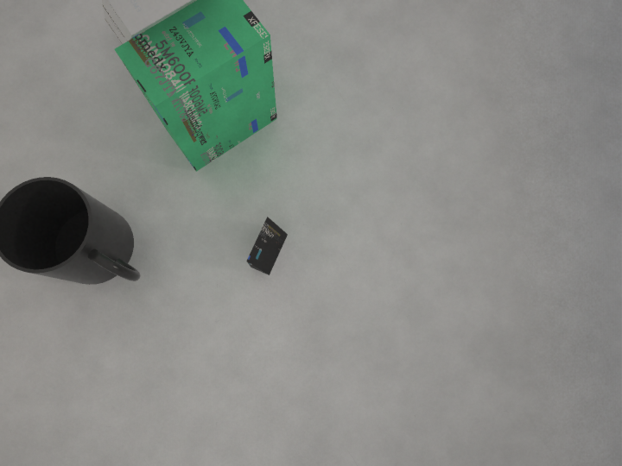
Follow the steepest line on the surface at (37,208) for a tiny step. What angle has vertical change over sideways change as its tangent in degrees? 90 deg.
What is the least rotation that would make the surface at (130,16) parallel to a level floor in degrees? 36 deg.
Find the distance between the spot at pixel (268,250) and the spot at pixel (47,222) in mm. 229 millimetres.
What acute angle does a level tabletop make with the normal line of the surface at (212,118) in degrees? 0 deg.
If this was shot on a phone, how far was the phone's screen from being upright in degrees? 78 deg.
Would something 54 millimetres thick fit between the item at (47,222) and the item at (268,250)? Yep.
